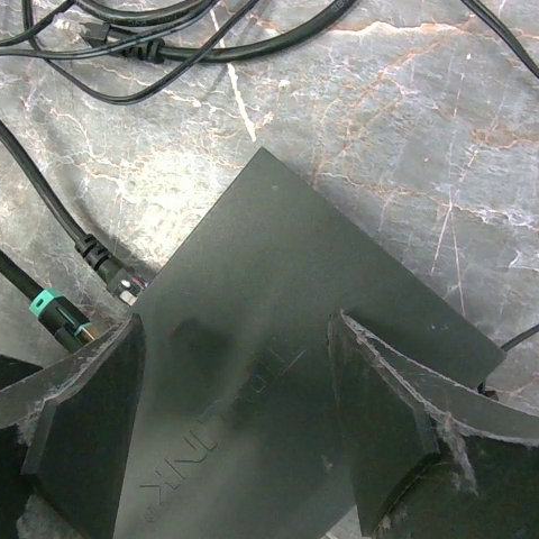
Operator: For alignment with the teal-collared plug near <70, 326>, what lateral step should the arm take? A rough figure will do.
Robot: Left: 6 centimetres
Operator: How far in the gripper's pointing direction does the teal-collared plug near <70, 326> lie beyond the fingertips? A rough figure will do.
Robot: 2 centimetres
